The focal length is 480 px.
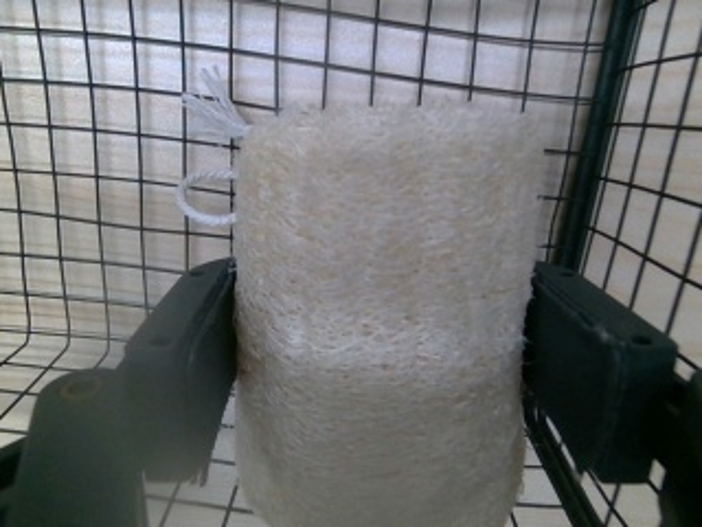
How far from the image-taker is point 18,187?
13.8 centimetres

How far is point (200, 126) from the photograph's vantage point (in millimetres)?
130

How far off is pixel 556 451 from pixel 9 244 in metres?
0.173

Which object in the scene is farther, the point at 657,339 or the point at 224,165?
the point at 224,165

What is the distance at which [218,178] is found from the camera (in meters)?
0.134

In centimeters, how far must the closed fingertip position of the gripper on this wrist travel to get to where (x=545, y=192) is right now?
5.8

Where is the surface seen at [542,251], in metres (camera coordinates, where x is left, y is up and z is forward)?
(-0.054, 0.003, 0.136)

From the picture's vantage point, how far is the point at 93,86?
128mm

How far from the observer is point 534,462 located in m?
0.160

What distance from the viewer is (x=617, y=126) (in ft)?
0.388

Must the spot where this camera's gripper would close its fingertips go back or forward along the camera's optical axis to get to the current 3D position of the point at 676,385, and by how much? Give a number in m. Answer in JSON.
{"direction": "back", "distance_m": 0.044}

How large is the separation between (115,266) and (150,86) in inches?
2.17

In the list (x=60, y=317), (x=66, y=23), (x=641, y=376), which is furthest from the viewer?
(x=60, y=317)

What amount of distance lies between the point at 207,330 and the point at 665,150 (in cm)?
12.5

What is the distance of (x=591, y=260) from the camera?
138 mm

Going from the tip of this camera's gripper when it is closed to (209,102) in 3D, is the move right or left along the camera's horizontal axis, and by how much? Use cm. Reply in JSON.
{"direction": "left", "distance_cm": 4.3}

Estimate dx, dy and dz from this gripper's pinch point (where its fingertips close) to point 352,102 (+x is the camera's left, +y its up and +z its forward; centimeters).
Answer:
(0.4, 4.9, 1.5)

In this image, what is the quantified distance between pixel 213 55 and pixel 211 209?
0.042 metres

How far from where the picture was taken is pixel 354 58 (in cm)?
12.4

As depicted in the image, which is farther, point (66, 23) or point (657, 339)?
point (66, 23)

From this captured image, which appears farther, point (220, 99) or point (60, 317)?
point (60, 317)

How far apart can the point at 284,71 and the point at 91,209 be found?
0.071 m

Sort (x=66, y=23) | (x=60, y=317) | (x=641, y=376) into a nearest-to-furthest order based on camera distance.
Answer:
(x=641, y=376) < (x=66, y=23) < (x=60, y=317)

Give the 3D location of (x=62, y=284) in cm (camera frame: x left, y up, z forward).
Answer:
(9.1, -0.7, 14.6)

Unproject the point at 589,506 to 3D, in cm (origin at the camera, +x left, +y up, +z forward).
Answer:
(-5.6, -5.8, 11.5)

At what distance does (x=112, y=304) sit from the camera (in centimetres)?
14.8

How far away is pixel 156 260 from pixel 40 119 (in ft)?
0.167
